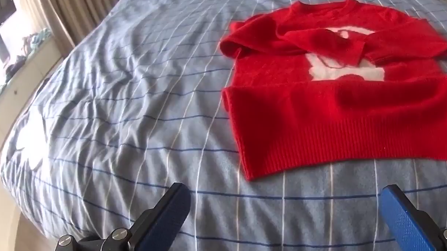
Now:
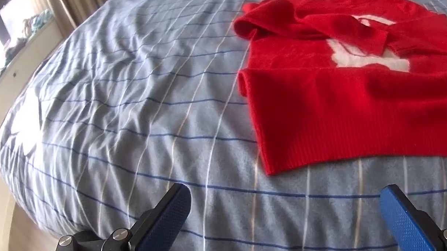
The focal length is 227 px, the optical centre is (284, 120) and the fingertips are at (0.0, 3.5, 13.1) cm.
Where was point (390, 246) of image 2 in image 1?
[365, 243]
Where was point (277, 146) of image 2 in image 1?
[256, 154]
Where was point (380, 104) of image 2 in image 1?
[352, 112]
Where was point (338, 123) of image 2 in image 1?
[311, 132]
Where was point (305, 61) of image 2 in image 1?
[284, 76]
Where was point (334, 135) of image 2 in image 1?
[308, 143]
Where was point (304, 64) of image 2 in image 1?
[283, 79]
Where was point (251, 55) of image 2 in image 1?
[235, 73]
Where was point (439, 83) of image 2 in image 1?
[412, 88]
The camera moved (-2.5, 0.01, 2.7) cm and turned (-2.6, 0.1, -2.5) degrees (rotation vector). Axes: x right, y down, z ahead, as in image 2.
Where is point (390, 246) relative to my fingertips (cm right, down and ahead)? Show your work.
In image 1: (365, 243)
Lens distortion: too large to triangulate
Depth ~ 17.5 cm
Right of the camera ~ 10.1 cm
Down from the camera ~ 11.9 cm
From the fingertips = (right, down, depth) - fingertips = (10.1, 11.9, 17.5) - (0.0, 3.5, 13.1) = (10.1, 8.4, 4.4) cm
Is that point where the fingertips would close? no
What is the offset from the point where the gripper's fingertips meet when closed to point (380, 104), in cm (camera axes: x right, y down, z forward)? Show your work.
In image 1: (352, 112)
Lens distortion: too large to triangulate
Depth ~ 21.7 cm
Right of the camera ~ 9.9 cm
Down from the camera ~ -1.7 cm
From the fingertips = (right, down, depth) - fingertips = (9.9, -1.7, 21.7) - (0.0, 3.5, 13.1) = (9.9, -5.2, 8.6) cm
Is that point where the fingertips would close? no
